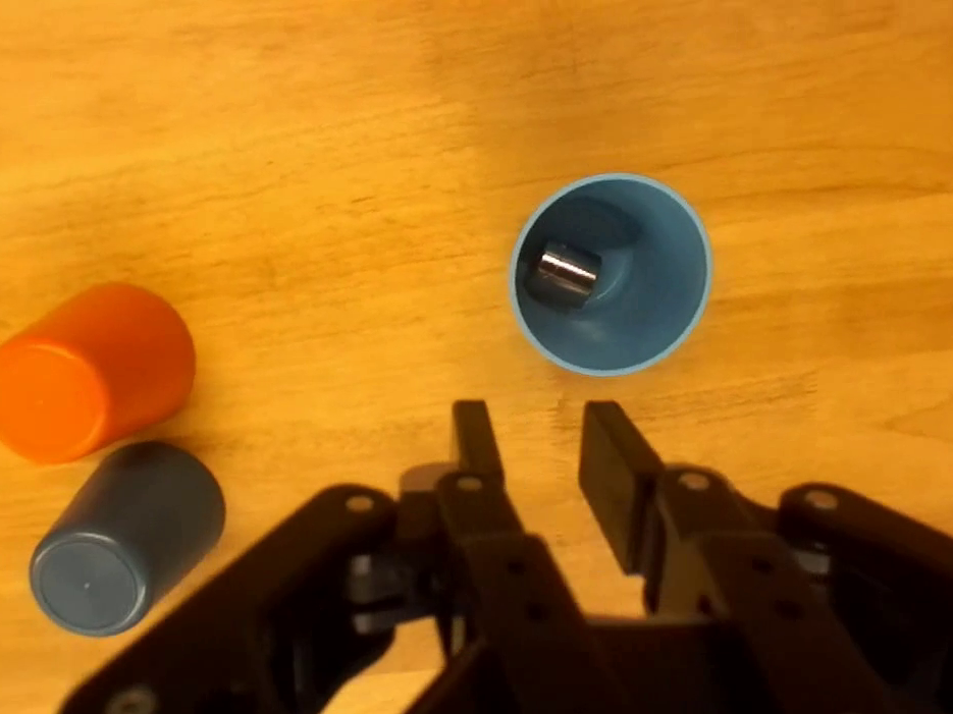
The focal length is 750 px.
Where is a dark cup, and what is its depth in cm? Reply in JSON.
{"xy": [128, 535], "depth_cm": 32.4}
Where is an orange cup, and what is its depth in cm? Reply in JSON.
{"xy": [94, 371], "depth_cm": 30.8}
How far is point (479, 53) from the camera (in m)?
0.346
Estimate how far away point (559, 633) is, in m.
0.084
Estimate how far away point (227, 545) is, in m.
0.420
